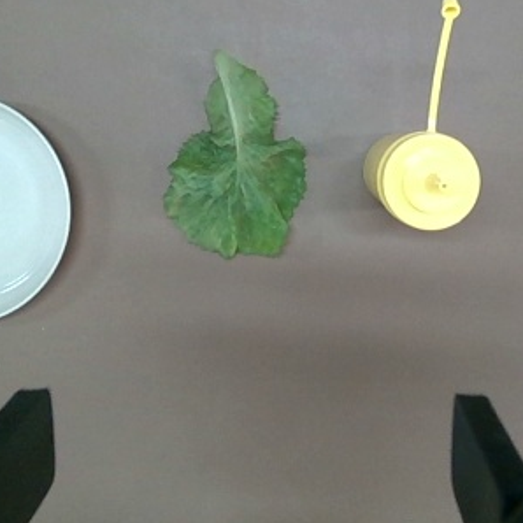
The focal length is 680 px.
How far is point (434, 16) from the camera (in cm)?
58.7
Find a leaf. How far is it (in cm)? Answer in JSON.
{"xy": [236, 192], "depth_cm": 57.9}
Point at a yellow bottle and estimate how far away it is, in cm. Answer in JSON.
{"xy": [423, 174], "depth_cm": 42.0}
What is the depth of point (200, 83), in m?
0.593
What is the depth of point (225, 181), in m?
0.579
